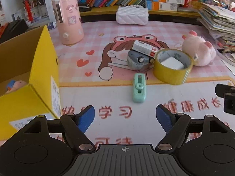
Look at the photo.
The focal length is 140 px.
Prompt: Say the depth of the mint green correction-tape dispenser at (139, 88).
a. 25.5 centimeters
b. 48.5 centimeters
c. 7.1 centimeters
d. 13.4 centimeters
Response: a

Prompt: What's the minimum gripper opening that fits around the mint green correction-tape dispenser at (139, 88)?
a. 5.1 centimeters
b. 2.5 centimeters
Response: b

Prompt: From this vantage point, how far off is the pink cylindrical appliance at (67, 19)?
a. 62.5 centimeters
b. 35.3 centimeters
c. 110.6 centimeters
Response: b

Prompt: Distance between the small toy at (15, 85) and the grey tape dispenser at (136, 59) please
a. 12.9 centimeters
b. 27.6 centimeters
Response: b

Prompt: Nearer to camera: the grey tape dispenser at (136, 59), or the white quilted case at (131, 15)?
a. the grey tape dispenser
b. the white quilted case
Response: a

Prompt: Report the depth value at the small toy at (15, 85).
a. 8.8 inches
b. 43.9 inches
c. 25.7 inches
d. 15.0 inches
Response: a

